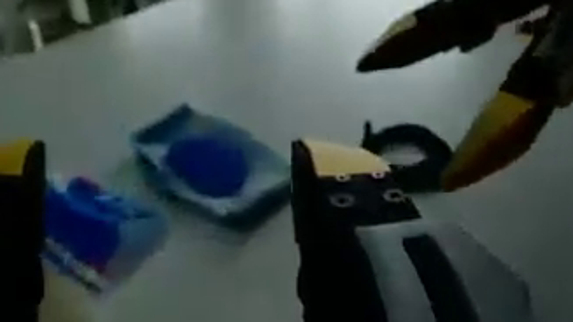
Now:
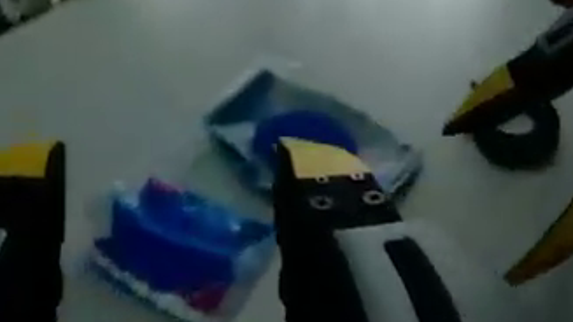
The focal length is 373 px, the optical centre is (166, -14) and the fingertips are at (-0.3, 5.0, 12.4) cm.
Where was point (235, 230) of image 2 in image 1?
[130, 212]
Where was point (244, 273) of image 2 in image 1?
[131, 242]
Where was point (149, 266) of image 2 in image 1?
[73, 241]
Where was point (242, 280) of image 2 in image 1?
[130, 248]
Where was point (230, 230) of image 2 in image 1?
[126, 212]
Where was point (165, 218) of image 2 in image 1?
[87, 202]
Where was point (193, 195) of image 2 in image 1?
[110, 189]
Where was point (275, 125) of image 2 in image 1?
[189, 146]
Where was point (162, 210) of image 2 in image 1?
[86, 198]
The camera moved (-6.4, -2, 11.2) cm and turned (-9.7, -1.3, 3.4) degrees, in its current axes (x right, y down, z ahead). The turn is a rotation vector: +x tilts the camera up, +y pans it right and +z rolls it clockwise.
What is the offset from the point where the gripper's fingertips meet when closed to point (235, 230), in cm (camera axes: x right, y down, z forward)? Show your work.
In image 1: (130, 212)
Lens distortion: noticeable, but triangulation still works here
With the camera's turn undone = (130, 212) rotated by (9.7, 1.3, -3.4) degrees = (152, 134)
Parallax in y = 134 - 230 = -96 px
Pixels from centre = 134 - (-14) = 148 px
Depth = (focal length × move down - pixels from centre × move ahead) / parallax = (373 × (-2) - 148 × 11.2) / (-96) = (-746 - 1657.6) / (-96) = -2403.6 / (-96) = 25.0 cm
Right of the camera ≈ 5.6 cm
Down from the camera ≈ 19.7 cm
From the fingertips = (right, down, depth) - fingertips = (5.6, 19.7, 25.0) - (-0.3, 5.0, 12.4) = (5.9, 14.7, 12.6) cm
Would the fingertips close on that exact spot? no
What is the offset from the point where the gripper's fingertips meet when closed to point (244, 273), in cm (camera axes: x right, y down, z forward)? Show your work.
In image 1: (131, 242)
Lens distortion: too large to triangulate
Estimated depth ≈ 19.6 cm
Right of the camera ≈ 5.4 cm
Down from the camera ≈ 19.9 cm
From the fingertips = (right, down, depth) - fingertips = (5.4, 19.9, 19.6) - (-0.3, 5.0, 12.4) = (5.7, 14.9, 7.2) cm
Would the fingertips close on that exact spot? no
